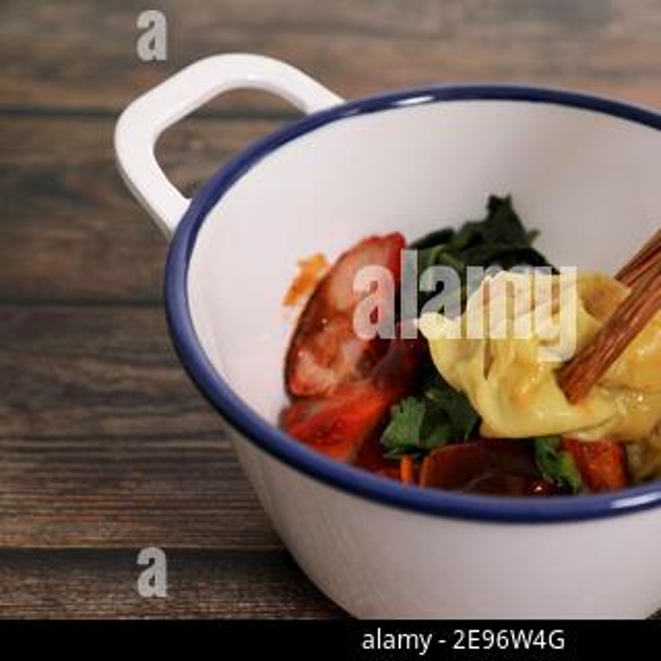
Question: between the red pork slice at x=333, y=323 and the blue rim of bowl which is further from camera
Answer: red pork slice

